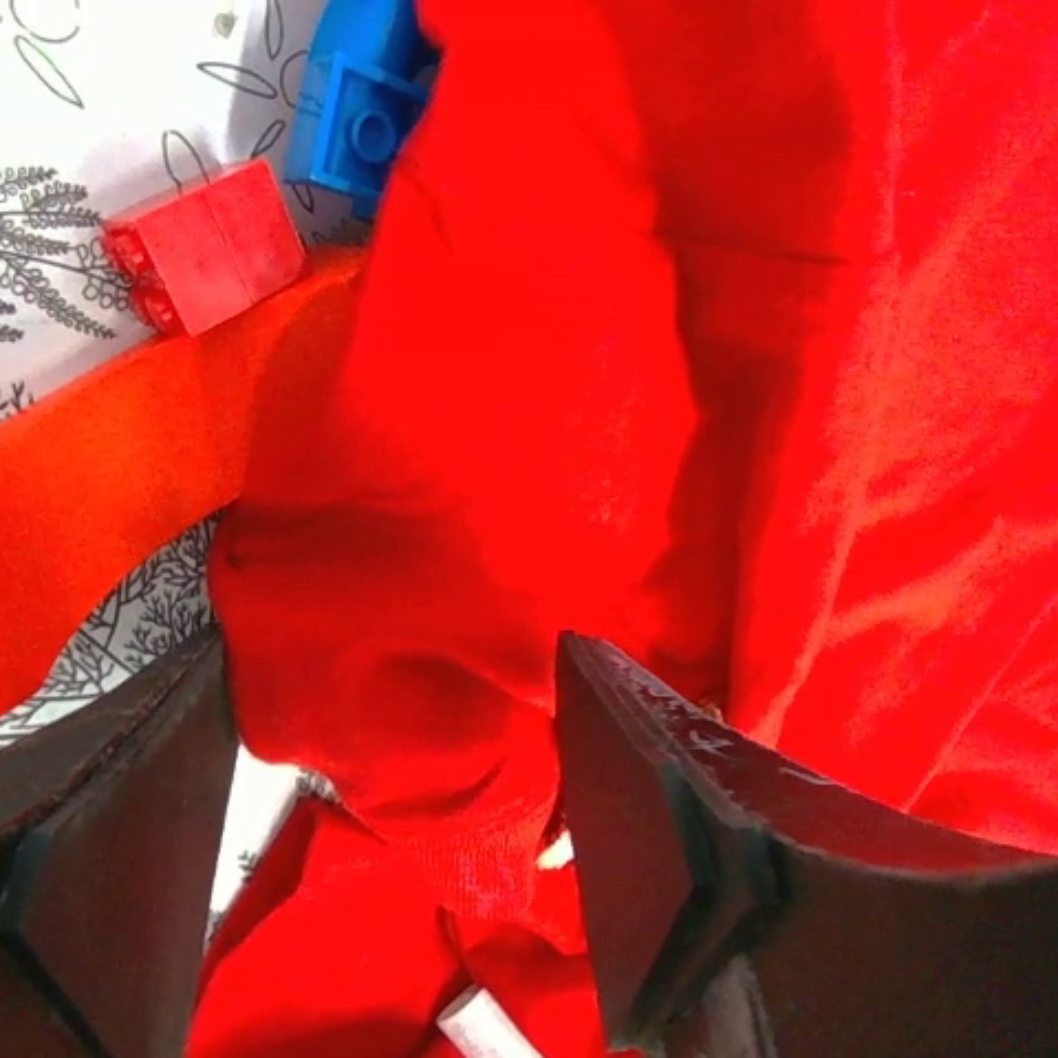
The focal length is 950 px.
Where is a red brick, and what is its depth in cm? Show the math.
Location: (203, 245)
Edges: (133, 287), (287, 210)
Span in the image = √((287 − 133)² + (287 − 210)²) = 172 px
Real span ≈ 2.2 cm
Depth = focal length × real span ÷ span in the image = 950 × 2.2 ÷ 172 = 12.2 cm
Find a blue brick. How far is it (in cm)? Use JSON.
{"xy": [355, 100], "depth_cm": 12.2}
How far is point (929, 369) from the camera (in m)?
0.233
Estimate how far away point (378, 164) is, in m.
0.126
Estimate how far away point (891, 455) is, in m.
0.234
